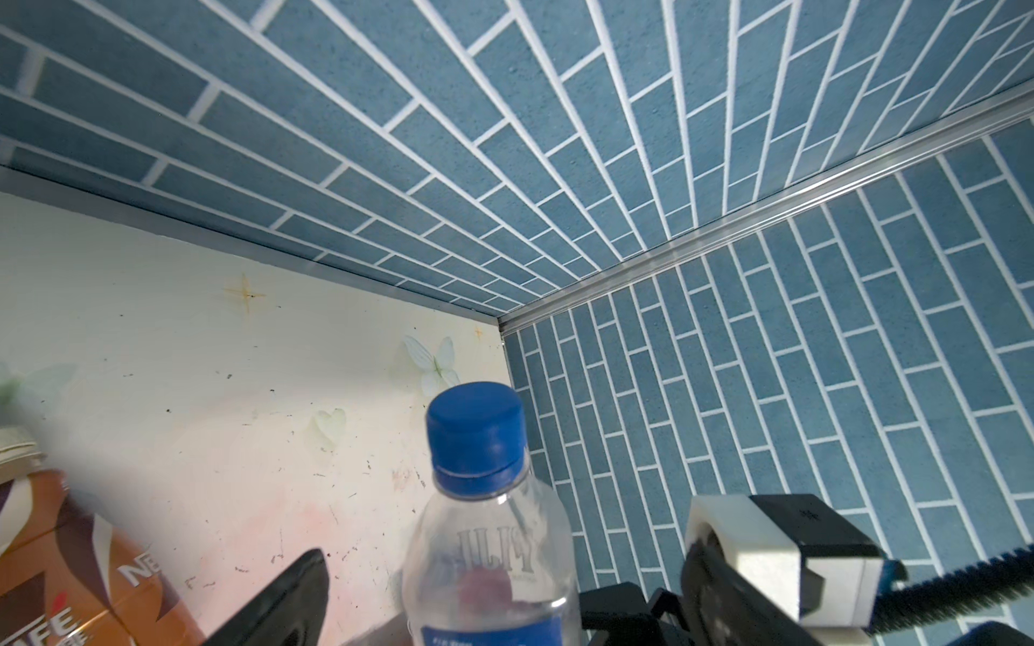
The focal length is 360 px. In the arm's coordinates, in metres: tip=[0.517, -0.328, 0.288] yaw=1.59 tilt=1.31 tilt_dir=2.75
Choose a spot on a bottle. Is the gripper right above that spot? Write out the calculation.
Bottle: pixel (84, 588)
Where the gripper would land: (150, 602)
Gap right in the picture ≈ -0.029 m
Gap up in the picture ≈ 0.004 m
Picture right, in the arm's axes = (cos(yaw), sin(yaw)) = (cos(1.59), sin(1.59)) = (-0.019, 1.000)
Picture up, in the arm's axes = (-sin(yaw), cos(yaw)) = (-1.000, -0.019)
Move = gap right × picture right + gap up × picture up = -0.029 × (-0.019, 1.000) + 0.004 × (-1.000, -0.019) = (-0.003, -0.029) m
Goal = tip + move = (0.517, -0.328) + (-0.003, -0.029) = (0.514, -0.357) m
Distance to move = √((-0.003)² + (-0.029)²) = 0.029 m
Lined up (within 0.02 m)? 0.029 ≥ 0.02, so no
